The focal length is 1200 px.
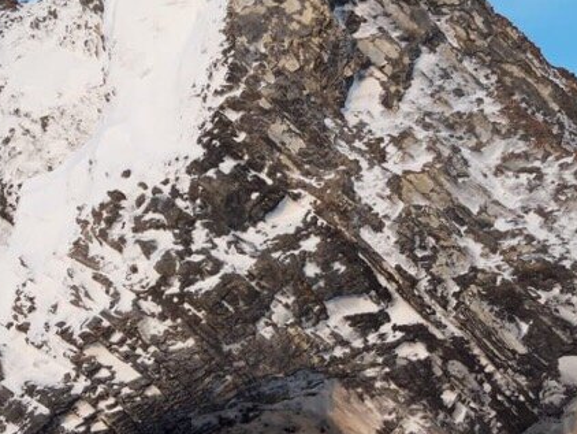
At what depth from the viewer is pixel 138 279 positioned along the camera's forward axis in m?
17.2

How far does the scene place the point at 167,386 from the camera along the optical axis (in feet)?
54.7

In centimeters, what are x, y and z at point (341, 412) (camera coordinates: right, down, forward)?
(80, 298, 1817)

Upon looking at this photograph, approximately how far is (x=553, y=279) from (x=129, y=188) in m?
6.65

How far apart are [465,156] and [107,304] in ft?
20.6

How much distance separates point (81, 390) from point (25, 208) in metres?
4.13

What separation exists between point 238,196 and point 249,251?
87 cm

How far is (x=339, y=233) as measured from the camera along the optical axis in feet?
58.0

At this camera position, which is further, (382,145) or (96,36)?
(96,36)

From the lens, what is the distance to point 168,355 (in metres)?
16.7

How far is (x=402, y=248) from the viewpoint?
1776 centimetres

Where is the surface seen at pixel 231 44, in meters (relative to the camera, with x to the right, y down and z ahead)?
(-0.89, -2.68, 18.78)

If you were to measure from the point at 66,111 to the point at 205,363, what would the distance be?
10.9 m

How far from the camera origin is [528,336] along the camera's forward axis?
60.3 feet

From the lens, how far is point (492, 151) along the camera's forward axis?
19.6 m

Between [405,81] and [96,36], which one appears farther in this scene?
[96,36]

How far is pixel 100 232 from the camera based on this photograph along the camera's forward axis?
17.6m

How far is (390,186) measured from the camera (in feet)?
59.6

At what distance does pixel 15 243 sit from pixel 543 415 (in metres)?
8.77

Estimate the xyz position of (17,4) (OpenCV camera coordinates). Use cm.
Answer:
(-701, -547, 3107)

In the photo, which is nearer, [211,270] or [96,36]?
[211,270]
